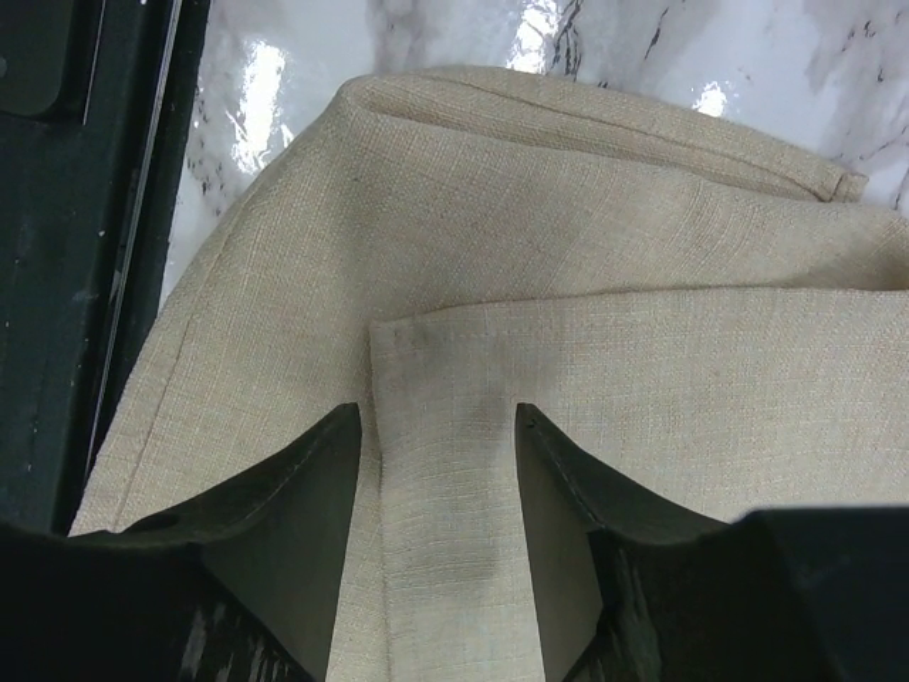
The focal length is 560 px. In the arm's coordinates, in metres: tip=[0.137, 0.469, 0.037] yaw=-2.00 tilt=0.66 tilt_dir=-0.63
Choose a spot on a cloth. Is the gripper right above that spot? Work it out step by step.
Cloth: pixel (671, 277)
Where the gripper would land: (428, 395)
Gap right in the image ≈ 0.075 m
Gap up in the image ≈ 0.033 m
Image right, in the arm's axes = (cos(yaw), sin(yaw)) = (cos(-2.00), sin(-2.00)) = (-0.416, -0.909)
Image up, in the arm's axes = (-sin(yaw), cos(yaw)) = (0.909, -0.416)
Move = gap right × image right + gap up × image up = 0.075 × (-0.416, -0.909) + 0.033 × (0.909, -0.416) = (-0.001, -0.082) m
Target = tip + move = (0.137, 0.469) + (-0.001, -0.082) = (0.136, 0.387) m
Length of the move = √((-0.001)² + (-0.082)²) = 0.082 m
Lined up (within 0.02 m)? 0.082 ≥ 0.02, so no
